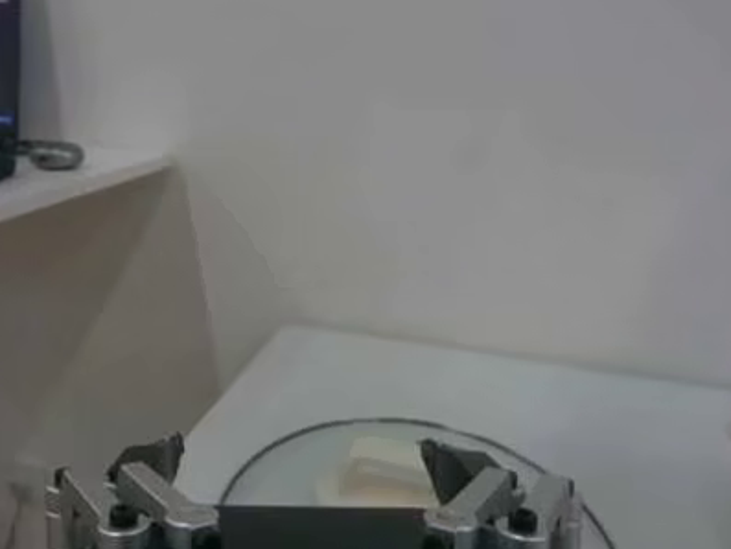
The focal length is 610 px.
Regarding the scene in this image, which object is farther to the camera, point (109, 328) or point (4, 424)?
point (4, 424)

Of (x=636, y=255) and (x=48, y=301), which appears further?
(x=48, y=301)

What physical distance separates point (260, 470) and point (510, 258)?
366 mm

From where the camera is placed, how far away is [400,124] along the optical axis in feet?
2.241

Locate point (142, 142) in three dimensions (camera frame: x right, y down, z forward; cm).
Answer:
(-28.4, -16.8, 75.2)

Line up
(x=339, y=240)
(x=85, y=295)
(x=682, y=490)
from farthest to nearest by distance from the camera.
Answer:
(x=85, y=295) → (x=339, y=240) → (x=682, y=490)

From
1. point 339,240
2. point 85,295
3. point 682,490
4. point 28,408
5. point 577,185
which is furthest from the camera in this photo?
point 28,408

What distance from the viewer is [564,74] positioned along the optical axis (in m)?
0.638

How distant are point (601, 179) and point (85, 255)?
0.655m

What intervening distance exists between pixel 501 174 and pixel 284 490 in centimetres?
40.2

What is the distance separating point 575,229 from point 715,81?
6.86 inches

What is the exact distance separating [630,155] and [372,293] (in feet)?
0.992

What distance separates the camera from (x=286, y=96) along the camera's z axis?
701mm

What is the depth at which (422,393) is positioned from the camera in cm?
62.6

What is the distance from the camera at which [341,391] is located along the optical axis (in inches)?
24.37

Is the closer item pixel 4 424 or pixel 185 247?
pixel 185 247

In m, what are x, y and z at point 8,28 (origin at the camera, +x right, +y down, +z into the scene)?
(-0.437, -0.302, 0.704)

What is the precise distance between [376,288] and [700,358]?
347 millimetres

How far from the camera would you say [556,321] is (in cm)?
70.2

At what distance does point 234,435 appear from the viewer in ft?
1.746

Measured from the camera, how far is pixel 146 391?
34.04 inches

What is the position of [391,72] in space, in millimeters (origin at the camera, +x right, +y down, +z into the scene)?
(25, -214, 670)

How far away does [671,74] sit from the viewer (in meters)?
0.620
